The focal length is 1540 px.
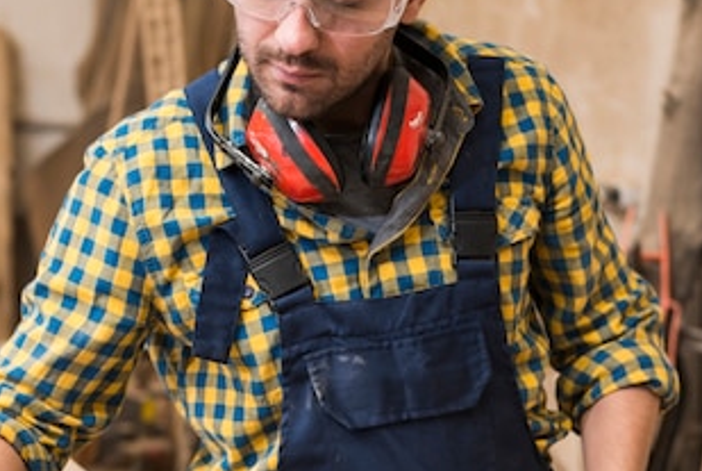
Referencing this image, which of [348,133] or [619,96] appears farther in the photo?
[619,96]

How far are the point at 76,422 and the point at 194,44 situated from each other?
16.0ft

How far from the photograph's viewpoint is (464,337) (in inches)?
79.8

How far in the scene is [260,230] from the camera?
1.98 meters

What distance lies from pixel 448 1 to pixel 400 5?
2947 mm

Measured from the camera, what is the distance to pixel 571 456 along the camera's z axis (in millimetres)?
3760

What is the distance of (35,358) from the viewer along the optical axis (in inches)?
78.7

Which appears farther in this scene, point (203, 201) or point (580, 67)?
point (580, 67)

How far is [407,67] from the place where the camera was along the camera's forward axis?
86.0 inches

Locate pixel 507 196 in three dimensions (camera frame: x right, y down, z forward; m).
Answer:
(0.22, -0.05, 2.12)

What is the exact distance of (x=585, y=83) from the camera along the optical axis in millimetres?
4084

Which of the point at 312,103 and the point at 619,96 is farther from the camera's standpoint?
the point at 619,96

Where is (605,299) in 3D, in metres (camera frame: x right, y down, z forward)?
(0.38, 0.09, 2.27)

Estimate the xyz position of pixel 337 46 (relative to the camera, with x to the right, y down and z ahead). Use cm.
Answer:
(-2, -24, 195)

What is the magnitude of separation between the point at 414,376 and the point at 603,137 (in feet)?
6.99

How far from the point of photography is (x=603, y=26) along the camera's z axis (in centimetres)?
399

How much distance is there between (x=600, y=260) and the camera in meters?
2.25

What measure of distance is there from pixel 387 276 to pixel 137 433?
4459 millimetres

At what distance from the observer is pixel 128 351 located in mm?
2058

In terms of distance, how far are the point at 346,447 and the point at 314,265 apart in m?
0.24

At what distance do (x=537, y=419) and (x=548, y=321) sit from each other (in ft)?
0.64
